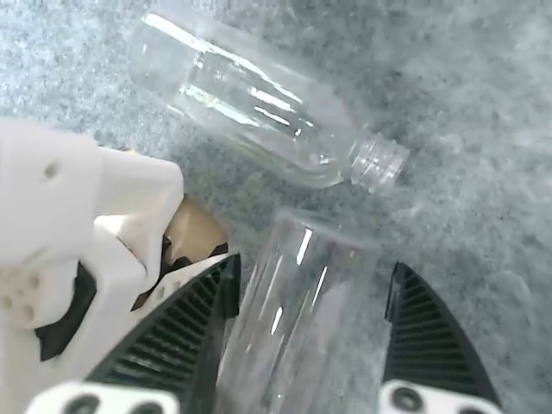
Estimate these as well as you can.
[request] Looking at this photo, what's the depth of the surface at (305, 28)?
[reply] Around 17.4 centimeters.
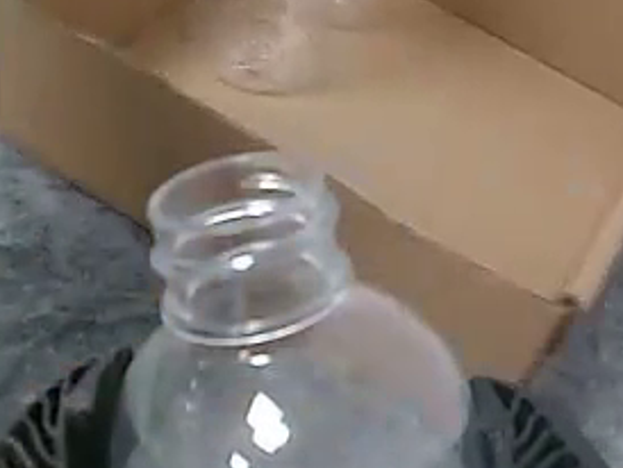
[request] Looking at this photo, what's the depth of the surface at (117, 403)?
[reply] Around 12.2 centimeters.
